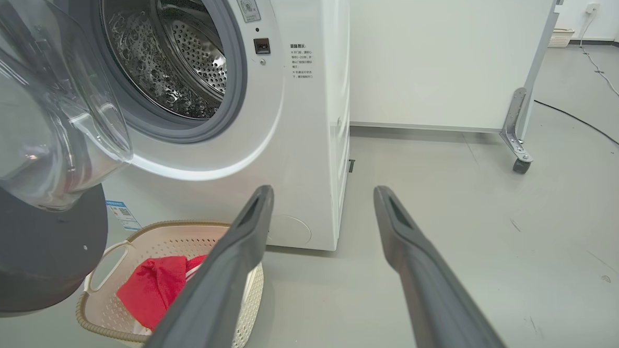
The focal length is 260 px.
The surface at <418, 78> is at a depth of 847mm.
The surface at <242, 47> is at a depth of 360mm.
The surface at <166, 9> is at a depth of 672mm.
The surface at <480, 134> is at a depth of 1011mm.
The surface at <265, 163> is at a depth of 454mm.
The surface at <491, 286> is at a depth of 522mm.
